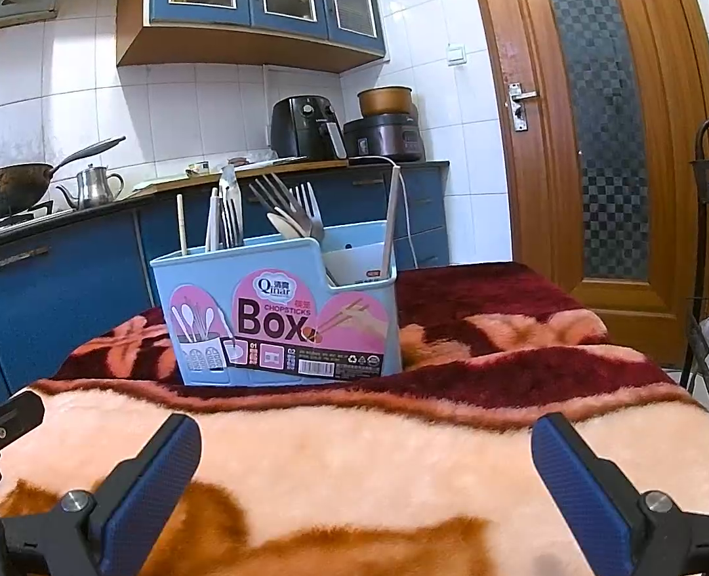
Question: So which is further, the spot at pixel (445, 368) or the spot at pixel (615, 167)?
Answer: The spot at pixel (615, 167).

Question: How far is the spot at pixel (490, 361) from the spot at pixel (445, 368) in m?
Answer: 0.033 m.

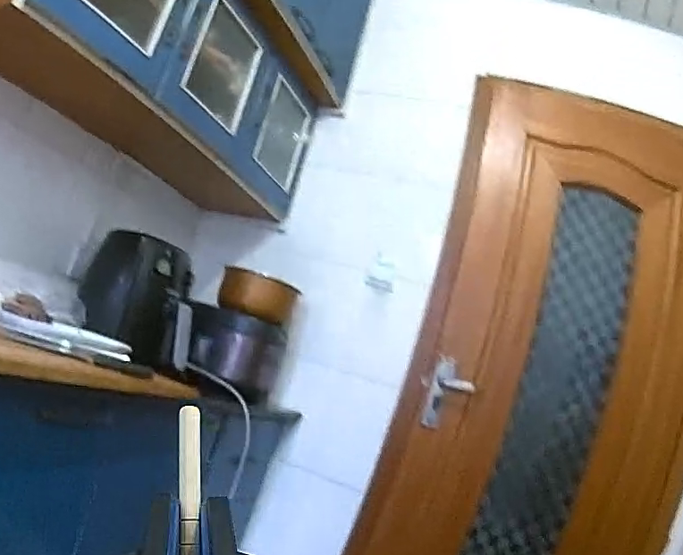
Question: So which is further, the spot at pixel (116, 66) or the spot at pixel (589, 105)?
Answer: The spot at pixel (589, 105).

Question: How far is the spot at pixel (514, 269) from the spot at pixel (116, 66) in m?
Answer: 1.060 m.

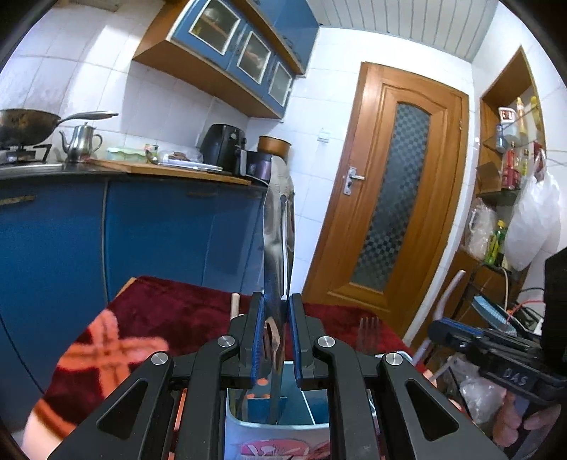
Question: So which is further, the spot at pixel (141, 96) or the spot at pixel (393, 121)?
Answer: The spot at pixel (393, 121).

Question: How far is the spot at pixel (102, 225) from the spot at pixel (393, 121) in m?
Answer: 1.562 m.

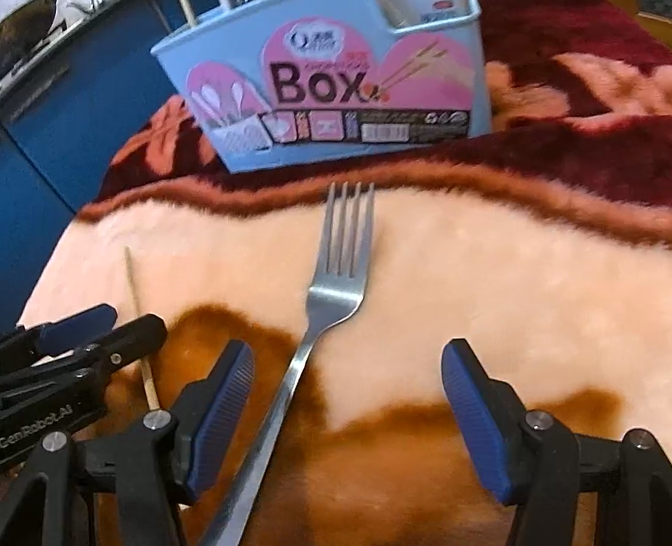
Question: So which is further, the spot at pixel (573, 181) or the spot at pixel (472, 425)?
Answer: The spot at pixel (573, 181).

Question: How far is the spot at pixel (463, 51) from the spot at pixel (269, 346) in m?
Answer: 0.166 m.

